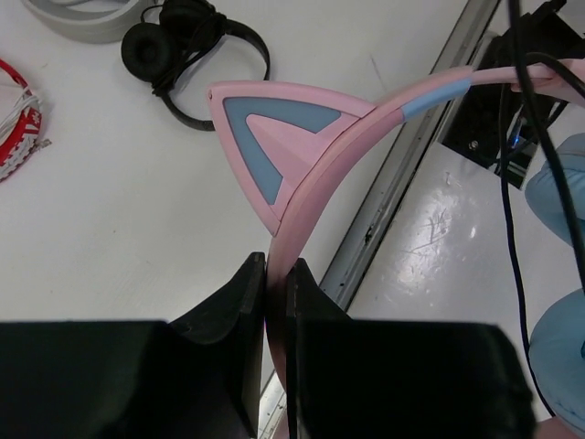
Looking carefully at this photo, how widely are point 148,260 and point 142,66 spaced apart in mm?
234

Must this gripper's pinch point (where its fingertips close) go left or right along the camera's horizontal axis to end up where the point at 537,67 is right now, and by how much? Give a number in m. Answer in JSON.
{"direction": "right", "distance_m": 0.084}

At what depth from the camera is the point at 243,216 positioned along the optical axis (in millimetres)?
435

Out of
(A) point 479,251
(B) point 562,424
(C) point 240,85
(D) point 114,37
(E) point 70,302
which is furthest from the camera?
(D) point 114,37

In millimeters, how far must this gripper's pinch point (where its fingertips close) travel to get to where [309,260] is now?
281

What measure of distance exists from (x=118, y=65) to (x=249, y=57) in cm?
17.4

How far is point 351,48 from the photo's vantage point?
501 millimetres

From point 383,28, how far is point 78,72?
16.63 inches

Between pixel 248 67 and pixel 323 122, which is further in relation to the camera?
pixel 248 67

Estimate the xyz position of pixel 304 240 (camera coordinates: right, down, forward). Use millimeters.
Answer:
(4, 6, 121)

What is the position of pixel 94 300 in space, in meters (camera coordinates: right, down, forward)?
(-0.223, 0.087, 0.401)

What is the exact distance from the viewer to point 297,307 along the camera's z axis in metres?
0.088

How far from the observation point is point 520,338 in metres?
0.416

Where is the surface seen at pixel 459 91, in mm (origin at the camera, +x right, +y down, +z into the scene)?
(50, -39, 106)

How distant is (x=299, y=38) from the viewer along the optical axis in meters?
0.499

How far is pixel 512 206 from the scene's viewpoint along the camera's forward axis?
1.485 ft

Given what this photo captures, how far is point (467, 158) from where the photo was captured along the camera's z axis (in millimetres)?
463

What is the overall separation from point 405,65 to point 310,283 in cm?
48.5

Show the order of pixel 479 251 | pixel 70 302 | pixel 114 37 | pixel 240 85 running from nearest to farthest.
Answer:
pixel 240 85 → pixel 70 302 → pixel 479 251 → pixel 114 37

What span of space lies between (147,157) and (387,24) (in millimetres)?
384

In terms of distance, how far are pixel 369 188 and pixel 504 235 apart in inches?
6.92

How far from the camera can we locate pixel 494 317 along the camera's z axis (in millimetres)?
419

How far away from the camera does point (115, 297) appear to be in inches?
15.89

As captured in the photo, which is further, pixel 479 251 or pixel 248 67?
pixel 248 67

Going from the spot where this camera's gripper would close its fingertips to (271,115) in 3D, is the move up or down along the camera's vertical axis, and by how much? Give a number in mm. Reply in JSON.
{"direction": "up", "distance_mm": 50}

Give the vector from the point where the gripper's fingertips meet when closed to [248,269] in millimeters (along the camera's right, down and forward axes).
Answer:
(-9, -1, -28)

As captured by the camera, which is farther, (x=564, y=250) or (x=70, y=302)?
(x=564, y=250)
